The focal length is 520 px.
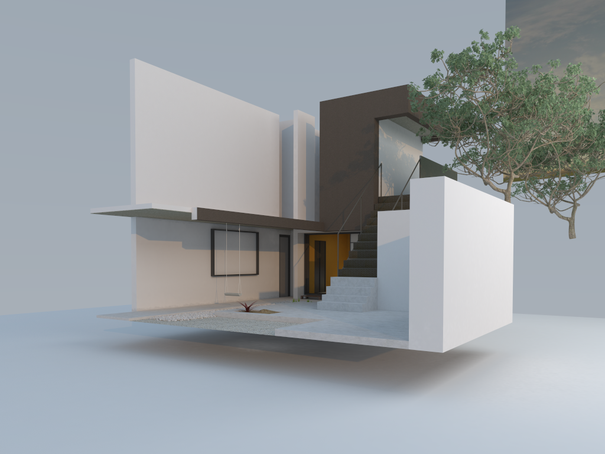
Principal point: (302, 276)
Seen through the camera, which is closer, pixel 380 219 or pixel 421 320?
pixel 421 320

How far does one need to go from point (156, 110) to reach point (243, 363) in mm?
6766

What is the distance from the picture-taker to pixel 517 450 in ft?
16.9

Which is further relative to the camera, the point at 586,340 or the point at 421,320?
the point at 586,340

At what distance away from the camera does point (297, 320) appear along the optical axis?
33.7 ft

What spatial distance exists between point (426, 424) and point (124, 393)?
4153mm

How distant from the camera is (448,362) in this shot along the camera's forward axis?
967cm

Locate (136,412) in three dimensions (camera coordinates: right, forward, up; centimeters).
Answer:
(-204, 643, -168)

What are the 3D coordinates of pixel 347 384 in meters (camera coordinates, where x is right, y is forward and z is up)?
(0.68, 7.90, -1.64)

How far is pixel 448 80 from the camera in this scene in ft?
37.5

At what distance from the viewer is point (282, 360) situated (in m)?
9.76

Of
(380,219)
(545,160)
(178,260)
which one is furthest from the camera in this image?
(545,160)

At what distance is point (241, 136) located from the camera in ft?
49.4

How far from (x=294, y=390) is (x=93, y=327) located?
9.01 metres

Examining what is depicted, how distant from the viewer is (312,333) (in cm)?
815

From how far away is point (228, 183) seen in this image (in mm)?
14634

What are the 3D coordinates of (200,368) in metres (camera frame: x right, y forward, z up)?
(-1.77, 9.05, -1.60)

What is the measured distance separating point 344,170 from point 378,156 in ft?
3.30

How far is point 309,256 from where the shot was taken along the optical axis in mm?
16580

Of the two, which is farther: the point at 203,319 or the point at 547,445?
the point at 203,319

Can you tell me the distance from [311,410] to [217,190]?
9.06 meters

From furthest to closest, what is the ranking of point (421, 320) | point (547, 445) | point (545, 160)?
point (545, 160), point (421, 320), point (547, 445)

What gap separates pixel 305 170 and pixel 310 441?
12.1m
